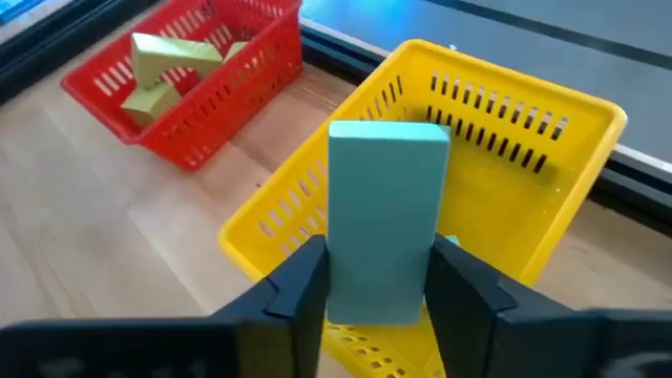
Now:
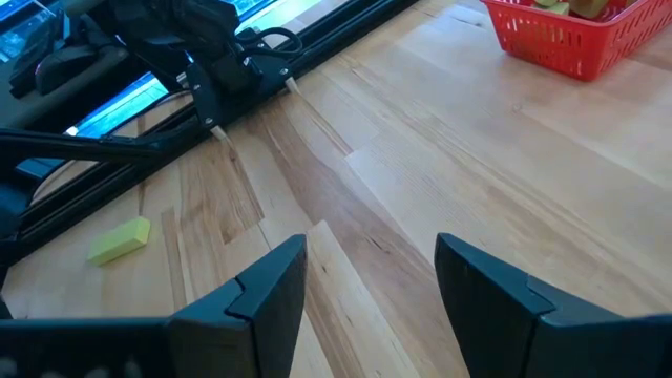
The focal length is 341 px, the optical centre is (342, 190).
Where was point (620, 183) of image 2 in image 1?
[174, 308]
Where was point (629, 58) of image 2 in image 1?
[232, 143]
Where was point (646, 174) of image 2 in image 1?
[197, 295]
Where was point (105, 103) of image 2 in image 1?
out of view
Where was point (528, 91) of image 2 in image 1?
[141, 185]
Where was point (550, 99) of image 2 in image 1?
[156, 195]
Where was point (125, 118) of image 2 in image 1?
out of view
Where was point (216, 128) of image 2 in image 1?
out of view
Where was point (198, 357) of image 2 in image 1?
on the gripper
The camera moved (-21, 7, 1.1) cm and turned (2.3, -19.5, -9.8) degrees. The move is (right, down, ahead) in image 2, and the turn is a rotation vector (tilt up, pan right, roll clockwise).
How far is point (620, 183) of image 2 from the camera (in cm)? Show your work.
In image 1: (174, 308)
Lens distortion: small
Without the rotation = (174, 308) rotated by (-2.3, 19.5, 9.8) degrees = (284, 292)
Shift in x = 284 - 620 = -336 px
Pixels from centre = 284 - 342 = -58 px
Depth = (focal length * move right - pixels from centre * move ahead) / shift = (341 * (-21) - (-58) * 1.1) / (-336) = (-7161 - (-63.8)) / (-336) = -7097.2 / (-336) = 21.1 cm
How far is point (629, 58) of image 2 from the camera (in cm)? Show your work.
In image 1: (232, 143)
Lens distortion: small
Without the rotation = (232, 143) rotated by (-2.3, 19.5, 9.8) degrees = (359, 151)
Shift in x = 359 - 629 = -270 px
Pixels from centre = 359 - 342 = 17 px
Depth = (focal length * move right - pixels from centre * move ahead) / shift = (341 * (-21) - 17 * 1.1) / (-270) = (-7161 - 18.7) / (-270) = -7179.7 / (-270) = 26.6 cm
